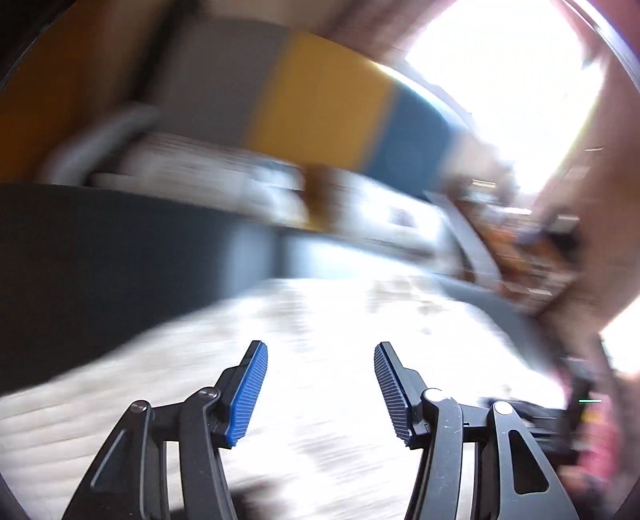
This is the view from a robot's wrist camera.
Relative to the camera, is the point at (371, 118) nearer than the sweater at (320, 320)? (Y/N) N
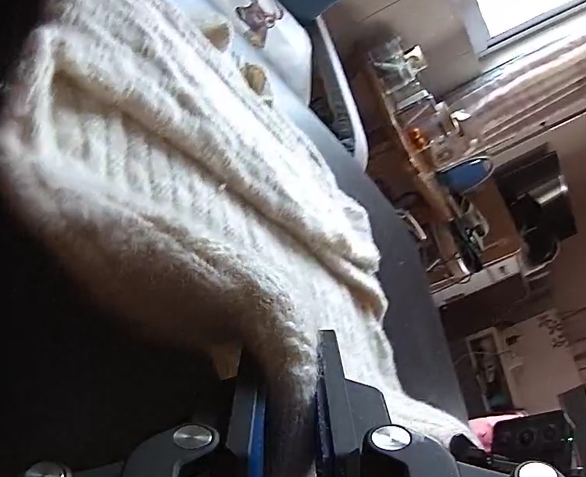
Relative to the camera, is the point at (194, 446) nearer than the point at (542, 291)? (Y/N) Y
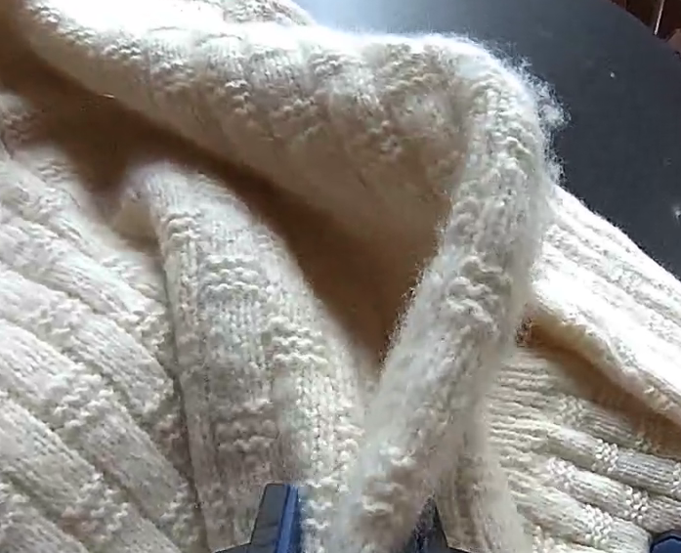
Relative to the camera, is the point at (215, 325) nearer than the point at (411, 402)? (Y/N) N
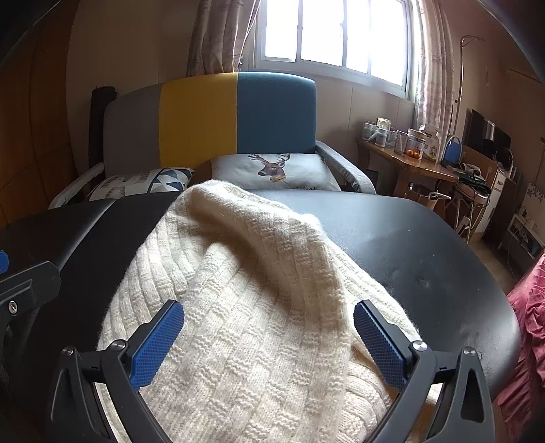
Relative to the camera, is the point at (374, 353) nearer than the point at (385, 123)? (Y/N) Y
